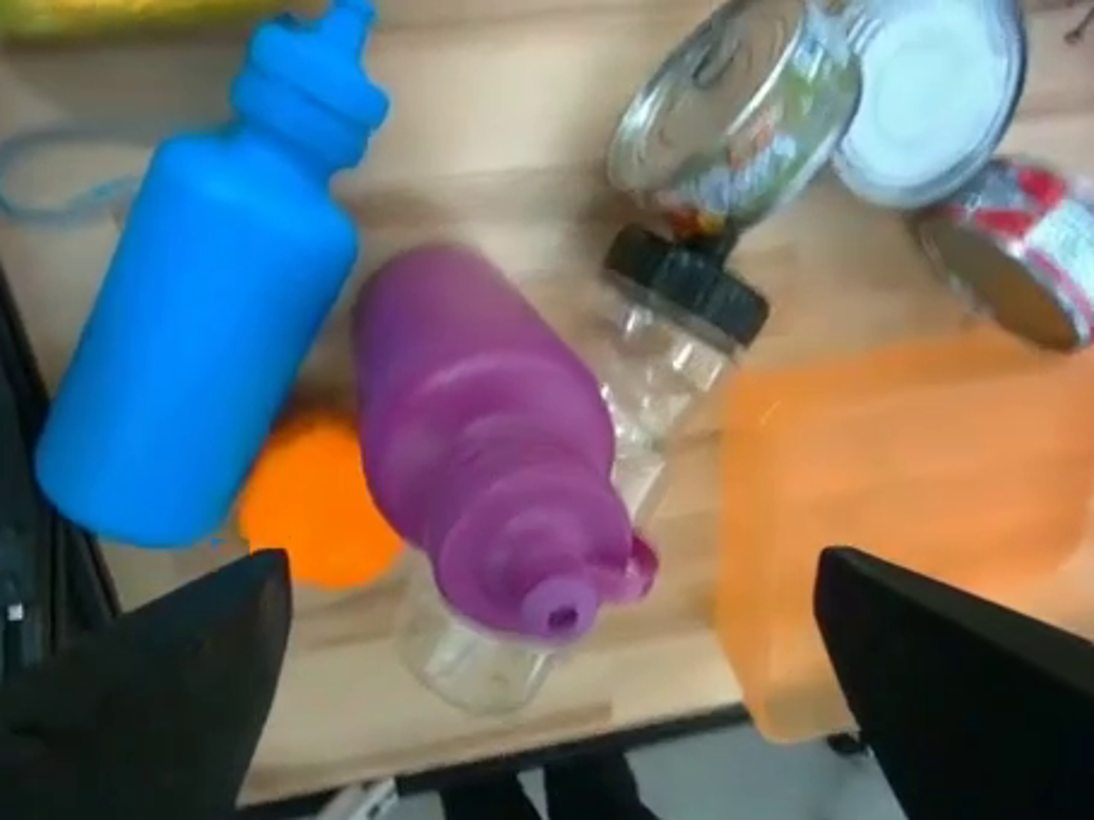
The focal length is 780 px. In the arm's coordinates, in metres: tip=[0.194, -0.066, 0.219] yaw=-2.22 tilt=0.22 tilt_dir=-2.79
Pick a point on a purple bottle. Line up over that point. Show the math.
Purple bottle: pixel (494, 470)
Where the gripper would land: (407, 231)
Gap right in the image ≈ 0.003 m
Gap up in the image ≈ -0.018 m
Image right, in the arm's axes = (cos(yaw), sin(yaw)) = (cos(-2.22), sin(-2.22)) = (-0.605, -0.797)
Image up, in the arm's axes = (-sin(yaw), cos(yaw)) = (0.797, -0.605)
Move = gap right × image right + gap up × image up = 0.003 × (-0.605, -0.797) + (-0.018) × (0.797, -0.605) = (-0.016, 0.008) m
Goal = tip + move = (0.194, -0.066) + (-0.016, 0.008) = (0.178, -0.058) m
Length of the move = √((-0.016)² + 0.008²) = 0.018 m
Lined up to begin with (within 0.02 m)? 0.018 < 0.02, so yes
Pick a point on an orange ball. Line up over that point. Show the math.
Orange ball: pixel (313, 501)
Where the gripper would land: (407, 231)
Gap right in the image ≈ -0.046 m
Gap up in the image ≈ -0.090 m
Image right, in the arm's axes = (cos(yaw), sin(yaw)) = (cos(-2.22), sin(-2.22)) = (-0.605, -0.797)
Image up, in the arm's axes = (-sin(yaw), cos(yaw)) = (0.797, -0.605)
Move = gap right × image right + gap up × image up = -0.046 × (-0.605, -0.797) + (-0.090) × (0.797, -0.605) = (-0.044, 0.091) m
Goal = tip + move = (0.194, -0.066) + (-0.044, 0.091) = (0.150, 0.025) m
Length of the move = √((-0.044)² + 0.091²) = 0.101 m
Lined up to begin with (within 0.02 m)? 0.101 ≥ 0.02, so no
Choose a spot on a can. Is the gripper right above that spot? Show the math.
Can: pixel (1035, 241)
Where the gripper would land: (407, 231)
Gap right in the image ≈ 0.234 m
Gap up in the image ≈ 0.001 m
Image right, in the arm's axes = (cos(yaw), sin(yaw)) = (cos(-2.22), sin(-2.22)) = (-0.605, -0.797)
Image up, in the arm's axes = (-sin(yaw), cos(yaw)) = (0.797, -0.605)
Move = gap right × image right + gap up × image up = 0.234 × (-0.605, -0.797) + 0.001 × (0.797, -0.605) = (-0.141, -0.187) m
Goal = tip + move = (0.194, -0.066) + (-0.141, -0.187) = (0.053, -0.253) m
Length of the move = √((-0.141)² + (-0.187)²) = 0.234 m
Lined up (within 0.02 m)? 0.234 ≥ 0.02, so no
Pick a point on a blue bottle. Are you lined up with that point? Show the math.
Blue bottle: pixel (193, 313)
Where the gripper would land: (407, 231)
Gap right in the image ≈ -0.076 m
Gap up in the image ≈ -0.009 m
Image right, in the arm's axes = (cos(yaw), sin(yaw)) = (cos(-2.22), sin(-2.22)) = (-0.605, -0.797)
Image up, in the arm's axes = (-sin(yaw), cos(yaw)) = (0.797, -0.605)
Move = gap right × image right + gap up × image up = -0.076 × (-0.605, -0.797) + (-0.009) × (0.797, -0.605) = (0.039, 0.066) m
Goal = tip + move = (0.194, -0.066) + (0.039, 0.066) = (0.233, 0.000) m
Length of the move = √(0.039² + 0.066²) = 0.077 m
Lined up (within 0.02 m)? 0.077 ≥ 0.02, so no
